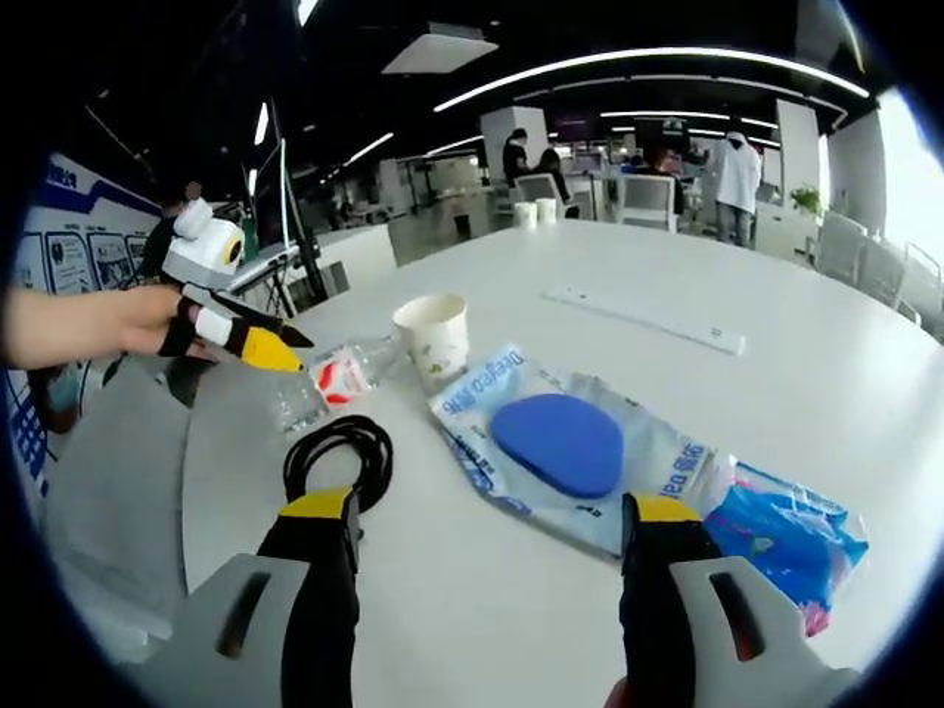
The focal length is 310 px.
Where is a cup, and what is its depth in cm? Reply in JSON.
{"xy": [447, 357], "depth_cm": 27.0}
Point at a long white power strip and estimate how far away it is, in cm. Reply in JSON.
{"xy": [716, 338], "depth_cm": 29.7}
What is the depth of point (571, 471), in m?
0.191
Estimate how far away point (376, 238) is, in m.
1.928
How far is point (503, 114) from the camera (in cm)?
386.1
